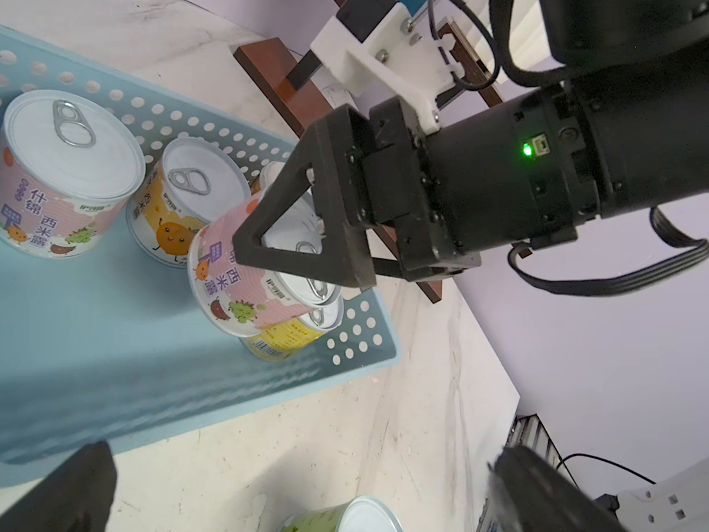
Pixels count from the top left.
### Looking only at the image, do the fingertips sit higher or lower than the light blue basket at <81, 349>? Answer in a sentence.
In the image, the fingertips appear lower than the light blue basket at <81, 349>.

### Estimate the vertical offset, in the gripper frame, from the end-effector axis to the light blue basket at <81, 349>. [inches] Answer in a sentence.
In gripper coordinates, the vertical correction needed to align with the light blue basket at <81, 349> is 3 inches down.

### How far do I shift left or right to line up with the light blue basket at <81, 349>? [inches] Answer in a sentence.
The lateral shift required before the jaws line up with the light blue basket at <81, 349> is 5 inches to the left.

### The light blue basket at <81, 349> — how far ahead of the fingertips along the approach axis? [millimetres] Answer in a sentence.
The fingertips would draw even with the light blue basket at <81, 349> after a forward move of 124 millimetres.

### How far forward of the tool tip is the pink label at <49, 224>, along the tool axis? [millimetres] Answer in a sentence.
The gripper's remaining advance to be level with the pink label at <49, 224> is 143 millimetres.

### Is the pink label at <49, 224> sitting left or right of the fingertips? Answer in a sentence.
To line up with the pink label at <49, 224>, the gripper must shift left.

